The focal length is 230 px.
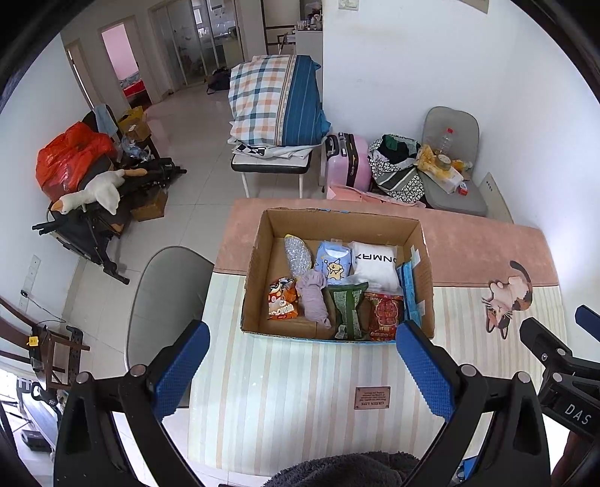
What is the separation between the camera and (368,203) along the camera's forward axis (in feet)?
1.969

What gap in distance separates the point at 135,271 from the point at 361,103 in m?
1.748

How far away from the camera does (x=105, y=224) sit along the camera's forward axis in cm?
121.0

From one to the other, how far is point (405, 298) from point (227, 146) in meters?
2.003

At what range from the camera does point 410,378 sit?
384mm

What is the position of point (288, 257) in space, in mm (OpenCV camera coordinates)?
(-26, 7, 490)

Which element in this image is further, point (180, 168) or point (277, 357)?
point (180, 168)

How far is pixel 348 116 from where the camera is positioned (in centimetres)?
106.8

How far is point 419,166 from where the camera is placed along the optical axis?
1033 mm

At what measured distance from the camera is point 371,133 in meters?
1.130

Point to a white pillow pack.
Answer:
[375,262]

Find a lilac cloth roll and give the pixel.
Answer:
(313, 298)

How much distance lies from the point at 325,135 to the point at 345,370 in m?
1.087

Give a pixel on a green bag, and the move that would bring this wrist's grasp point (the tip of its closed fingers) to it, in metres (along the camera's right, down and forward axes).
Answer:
(349,307), offset (0.090, 0.063, 0.276)

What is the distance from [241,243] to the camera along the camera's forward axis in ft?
1.806

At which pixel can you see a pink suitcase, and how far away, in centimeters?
[345, 161], 103.0 centimeters

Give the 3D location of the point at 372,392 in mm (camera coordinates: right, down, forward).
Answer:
(142, 273, 379)

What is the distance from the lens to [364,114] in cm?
103.3

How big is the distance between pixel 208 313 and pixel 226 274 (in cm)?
10.1

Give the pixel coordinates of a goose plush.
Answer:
(94, 193)

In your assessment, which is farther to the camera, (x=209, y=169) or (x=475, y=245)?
(x=209, y=169)

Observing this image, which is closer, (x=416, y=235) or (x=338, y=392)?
(x=338, y=392)

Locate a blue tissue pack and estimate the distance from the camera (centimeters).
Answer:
(332, 260), 48.5 centimeters
